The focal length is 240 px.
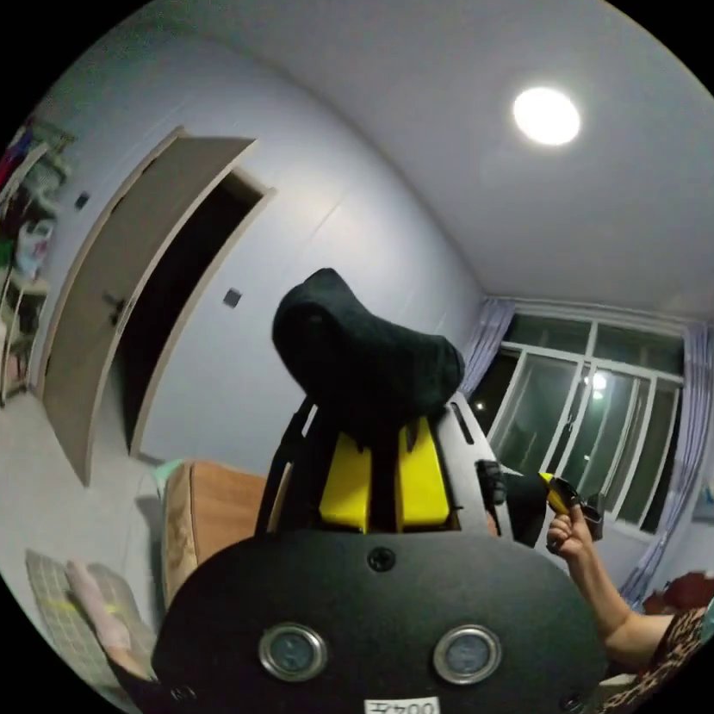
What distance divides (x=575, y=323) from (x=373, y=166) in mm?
2987

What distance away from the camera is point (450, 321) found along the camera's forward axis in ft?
9.516

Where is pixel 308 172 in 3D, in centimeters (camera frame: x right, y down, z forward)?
(-44.7, -157.7, 173.7)

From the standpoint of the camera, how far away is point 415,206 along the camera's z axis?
7.670ft

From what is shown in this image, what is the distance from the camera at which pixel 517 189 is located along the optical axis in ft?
5.039

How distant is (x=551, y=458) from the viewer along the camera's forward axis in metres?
1.931

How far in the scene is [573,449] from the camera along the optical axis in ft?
5.909

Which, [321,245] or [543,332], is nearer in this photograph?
[321,245]

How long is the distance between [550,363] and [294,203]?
3.264 metres

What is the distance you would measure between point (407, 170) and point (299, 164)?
1086mm

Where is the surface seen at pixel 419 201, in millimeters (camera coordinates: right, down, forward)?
(662, -1746, 2353)

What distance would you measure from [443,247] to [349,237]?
1.272 meters

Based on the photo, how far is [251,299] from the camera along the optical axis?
177.6 centimetres

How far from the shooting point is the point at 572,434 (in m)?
1.871

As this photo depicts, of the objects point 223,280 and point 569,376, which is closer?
point 223,280

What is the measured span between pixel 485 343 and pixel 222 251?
3.209m

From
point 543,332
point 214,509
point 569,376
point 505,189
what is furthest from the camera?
point 543,332

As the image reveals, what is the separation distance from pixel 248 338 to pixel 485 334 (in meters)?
2.950

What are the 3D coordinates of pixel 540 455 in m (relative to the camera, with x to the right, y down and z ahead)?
(2.032, 1.086, 2.070)

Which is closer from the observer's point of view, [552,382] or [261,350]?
[261,350]

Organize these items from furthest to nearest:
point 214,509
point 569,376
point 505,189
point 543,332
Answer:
point 543,332
point 569,376
point 505,189
point 214,509

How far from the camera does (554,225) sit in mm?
1590

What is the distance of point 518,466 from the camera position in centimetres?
220.3
